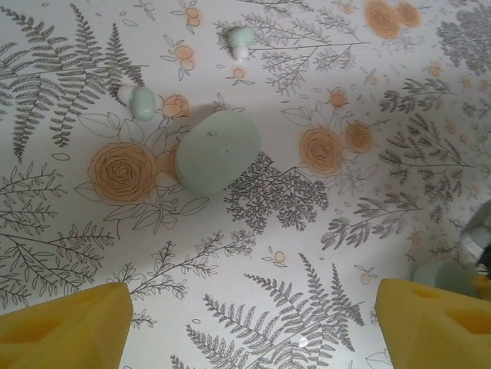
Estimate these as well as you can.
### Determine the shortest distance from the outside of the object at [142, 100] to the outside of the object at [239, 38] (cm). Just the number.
7

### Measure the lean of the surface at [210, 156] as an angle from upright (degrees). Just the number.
82

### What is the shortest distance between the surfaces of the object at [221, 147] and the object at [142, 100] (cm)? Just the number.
3

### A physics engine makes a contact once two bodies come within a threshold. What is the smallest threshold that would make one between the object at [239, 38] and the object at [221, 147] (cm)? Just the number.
6

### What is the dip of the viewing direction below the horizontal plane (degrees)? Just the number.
67

